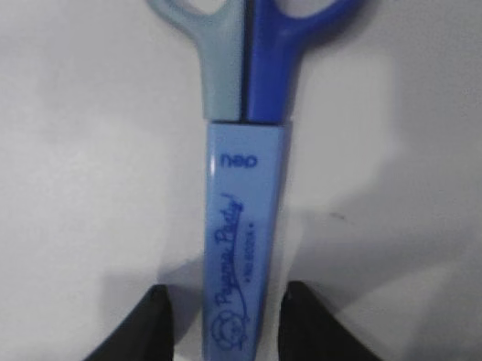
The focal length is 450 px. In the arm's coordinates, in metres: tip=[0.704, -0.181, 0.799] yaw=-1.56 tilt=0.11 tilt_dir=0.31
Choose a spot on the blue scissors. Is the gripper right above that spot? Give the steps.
Blue scissors: at (250, 45)
Spot straight below the gripper: (224, 296)
Offset right in the picture: about 0.006 m
Offset up in the picture: about 0.064 m
Picture right, in the arm's axes = (cos(yaw), sin(yaw)) = (cos(-1.56), sin(-1.56)) = (0.011, -1.000)
Picture up, in the arm's axes = (-sin(yaw), cos(yaw)) = (1.000, 0.011)
Move = offset right * picture right + offset up * picture up = 0.006 * (0.011, -1.000) + 0.064 * (1.000, 0.011) = (0.064, -0.005) m
New position = tip + move = (0.704, -0.181) + (0.064, -0.005) = (0.768, -0.186) m
Distance to move = sqrt(0.064^2 + (-0.005)^2) = 0.064 m
Lined up (within 0.02 m)? 0.064 >= 0.02, so no
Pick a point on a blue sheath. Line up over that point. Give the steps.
Blue sheath: at (246, 153)
Spot straight below the gripper: (224, 296)
Offset right in the picture: about 0.005 m
Offset up in the picture: about 0.040 m
Picture right, in the arm's axes = (cos(yaw), sin(yaw)) = (cos(-1.56), sin(-1.56)) = (0.011, -1.000)
Picture up, in the arm's axes = (-sin(yaw), cos(yaw)) = (1.000, 0.011)
Move = offset right * picture right + offset up * picture up = 0.005 * (0.011, -1.000) + 0.040 * (1.000, 0.011) = (0.040, -0.005) m
New position = tip + move = (0.704, -0.181) + (0.040, -0.005) = (0.744, -0.186) m
Distance to move = sqrt(0.040^2 + (-0.005)^2) = 0.040 m
Lined up before moving (within 0.02 m)? 0.040 >= 0.02, so no
